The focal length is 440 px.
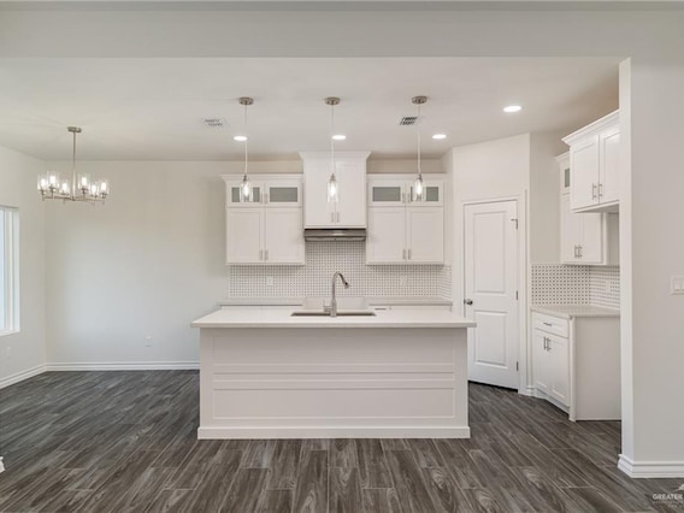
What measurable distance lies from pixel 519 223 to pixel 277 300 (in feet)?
10.3

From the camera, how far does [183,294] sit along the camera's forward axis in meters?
5.93

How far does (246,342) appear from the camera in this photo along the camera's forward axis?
11.7 ft

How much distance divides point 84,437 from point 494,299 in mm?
4248

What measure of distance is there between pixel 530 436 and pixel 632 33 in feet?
10.0

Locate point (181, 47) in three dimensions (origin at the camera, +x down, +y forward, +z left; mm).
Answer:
(-1404, 2958, 1081)

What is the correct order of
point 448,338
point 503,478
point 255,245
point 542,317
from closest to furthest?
point 503,478, point 448,338, point 542,317, point 255,245

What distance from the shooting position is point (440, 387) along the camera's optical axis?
11.7ft

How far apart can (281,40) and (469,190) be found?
10.2 ft

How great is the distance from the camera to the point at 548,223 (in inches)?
188

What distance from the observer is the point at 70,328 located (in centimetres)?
585

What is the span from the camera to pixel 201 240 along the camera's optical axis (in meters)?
5.95

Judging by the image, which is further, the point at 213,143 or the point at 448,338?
the point at 213,143

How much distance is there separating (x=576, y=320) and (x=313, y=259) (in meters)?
3.21

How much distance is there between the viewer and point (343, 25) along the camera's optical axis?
9.74 ft

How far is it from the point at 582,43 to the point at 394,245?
312cm

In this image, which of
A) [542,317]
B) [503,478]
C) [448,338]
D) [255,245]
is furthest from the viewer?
[255,245]

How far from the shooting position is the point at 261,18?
2962 millimetres

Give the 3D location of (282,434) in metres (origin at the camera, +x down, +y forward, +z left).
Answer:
(1.43, 3.55, 0.48)

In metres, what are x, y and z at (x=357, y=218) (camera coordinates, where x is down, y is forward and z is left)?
(-0.48, 5.55, -0.19)

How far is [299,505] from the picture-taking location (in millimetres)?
2577

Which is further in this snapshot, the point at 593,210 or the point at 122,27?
the point at 593,210

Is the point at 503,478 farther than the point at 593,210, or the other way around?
the point at 593,210
